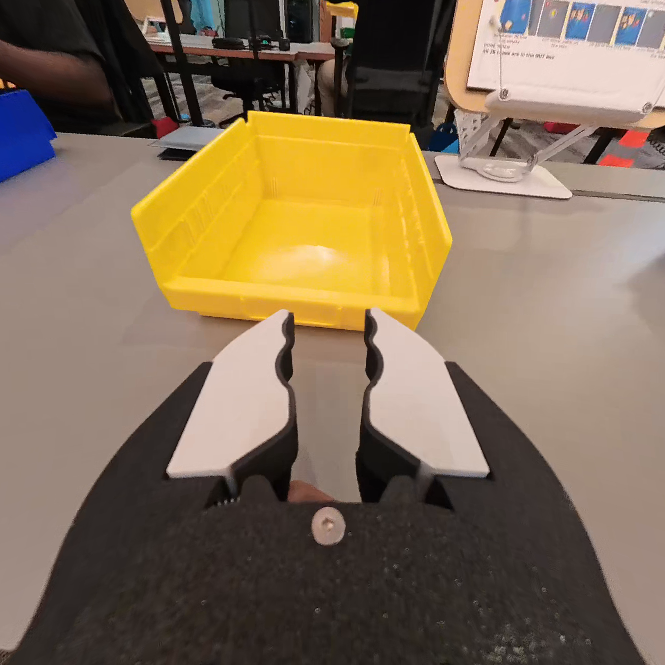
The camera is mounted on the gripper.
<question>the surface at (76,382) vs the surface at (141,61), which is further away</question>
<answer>surface at (141,61)</answer>
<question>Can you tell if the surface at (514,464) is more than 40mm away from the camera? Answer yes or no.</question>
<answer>yes</answer>
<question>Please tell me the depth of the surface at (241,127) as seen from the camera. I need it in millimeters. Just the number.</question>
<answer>336</answer>
